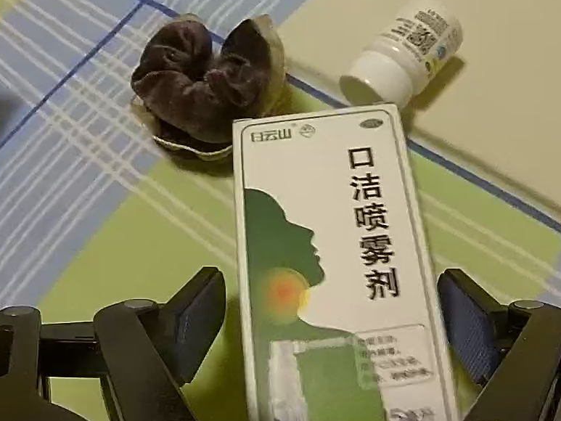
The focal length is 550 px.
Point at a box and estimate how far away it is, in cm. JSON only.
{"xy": [345, 346], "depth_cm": 13.9}
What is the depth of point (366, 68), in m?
0.189
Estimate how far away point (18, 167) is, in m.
0.208
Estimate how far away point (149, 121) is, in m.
0.214
